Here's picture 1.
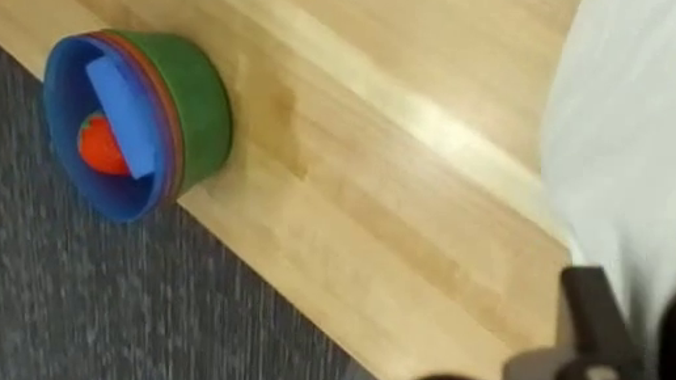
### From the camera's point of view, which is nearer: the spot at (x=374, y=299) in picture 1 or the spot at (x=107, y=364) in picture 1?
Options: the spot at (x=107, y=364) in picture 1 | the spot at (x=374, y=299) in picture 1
the spot at (x=374, y=299) in picture 1

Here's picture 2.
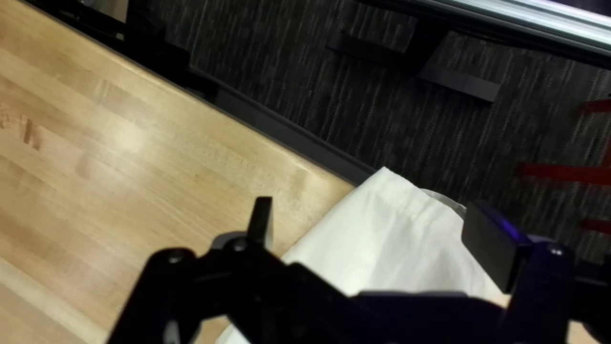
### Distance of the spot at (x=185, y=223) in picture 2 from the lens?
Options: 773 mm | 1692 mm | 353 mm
353 mm

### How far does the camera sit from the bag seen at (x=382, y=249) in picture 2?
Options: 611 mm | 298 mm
298 mm

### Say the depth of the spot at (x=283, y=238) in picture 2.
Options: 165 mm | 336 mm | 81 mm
336 mm

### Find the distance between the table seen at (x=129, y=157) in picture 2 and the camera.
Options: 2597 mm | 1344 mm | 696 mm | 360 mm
360 mm

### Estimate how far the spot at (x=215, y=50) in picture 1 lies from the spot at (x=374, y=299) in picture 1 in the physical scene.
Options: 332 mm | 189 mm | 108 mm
189 mm

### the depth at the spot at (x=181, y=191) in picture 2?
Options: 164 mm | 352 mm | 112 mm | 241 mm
352 mm

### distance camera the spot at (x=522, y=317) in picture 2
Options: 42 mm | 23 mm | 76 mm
76 mm

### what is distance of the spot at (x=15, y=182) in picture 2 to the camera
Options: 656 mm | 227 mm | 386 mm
386 mm

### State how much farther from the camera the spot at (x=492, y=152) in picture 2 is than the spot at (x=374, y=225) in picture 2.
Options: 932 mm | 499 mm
932 mm

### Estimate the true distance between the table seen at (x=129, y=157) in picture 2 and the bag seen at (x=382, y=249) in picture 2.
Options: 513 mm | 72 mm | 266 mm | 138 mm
266 mm

